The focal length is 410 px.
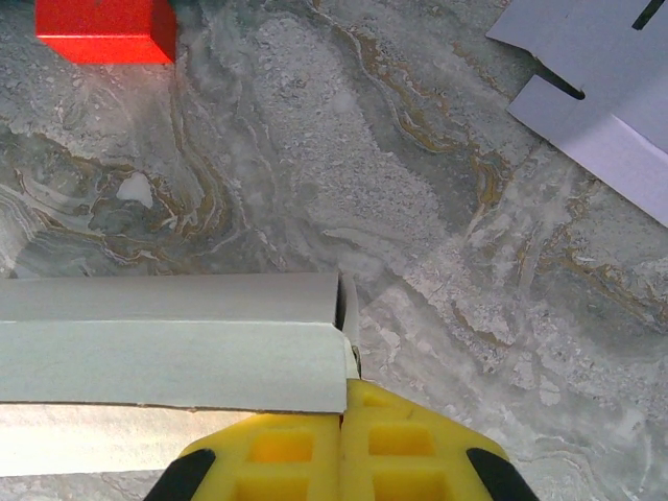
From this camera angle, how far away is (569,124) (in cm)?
21.8

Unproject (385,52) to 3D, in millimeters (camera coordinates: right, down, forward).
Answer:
(28, -112, 230)

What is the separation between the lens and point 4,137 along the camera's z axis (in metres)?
0.23

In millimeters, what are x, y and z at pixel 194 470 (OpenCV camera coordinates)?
(-21, 32, 59)

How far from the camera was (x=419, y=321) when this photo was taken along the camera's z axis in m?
0.23

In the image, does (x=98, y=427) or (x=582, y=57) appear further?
(x=582, y=57)

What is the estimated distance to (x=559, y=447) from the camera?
0.726 feet

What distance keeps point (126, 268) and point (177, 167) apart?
2.53 inches

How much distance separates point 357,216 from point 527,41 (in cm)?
13.2

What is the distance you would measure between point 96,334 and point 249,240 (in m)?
0.14

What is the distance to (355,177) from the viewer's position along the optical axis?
0.23 meters

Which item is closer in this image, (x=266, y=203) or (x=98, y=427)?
(x=98, y=427)

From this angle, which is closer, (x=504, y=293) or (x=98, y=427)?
(x=98, y=427)

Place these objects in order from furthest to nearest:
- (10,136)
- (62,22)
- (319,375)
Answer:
(10,136)
(62,22)
(319,375)

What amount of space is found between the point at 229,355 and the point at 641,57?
0.25 metres

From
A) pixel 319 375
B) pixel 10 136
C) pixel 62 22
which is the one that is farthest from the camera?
pixel 10 136

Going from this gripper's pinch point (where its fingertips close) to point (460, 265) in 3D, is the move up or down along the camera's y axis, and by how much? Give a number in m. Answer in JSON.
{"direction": "up", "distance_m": 0.027}

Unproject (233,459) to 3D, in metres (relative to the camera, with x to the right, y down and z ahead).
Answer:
(-0.016, 0.032, 0.062)

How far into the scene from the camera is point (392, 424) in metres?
0.07

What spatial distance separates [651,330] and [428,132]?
0.540 ft

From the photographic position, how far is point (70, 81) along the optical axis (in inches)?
9.18

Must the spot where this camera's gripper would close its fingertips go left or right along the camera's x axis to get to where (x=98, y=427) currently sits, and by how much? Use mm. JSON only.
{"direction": "left", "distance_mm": 53}

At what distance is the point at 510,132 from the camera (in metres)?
0.23

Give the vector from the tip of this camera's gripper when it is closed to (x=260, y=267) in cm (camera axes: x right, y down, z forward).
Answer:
(-4.3, -2.6, 13.4)

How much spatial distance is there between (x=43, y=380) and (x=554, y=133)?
24.5 centimetres

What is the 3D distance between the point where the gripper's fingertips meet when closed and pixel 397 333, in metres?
0.14

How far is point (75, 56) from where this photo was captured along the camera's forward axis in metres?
0.22
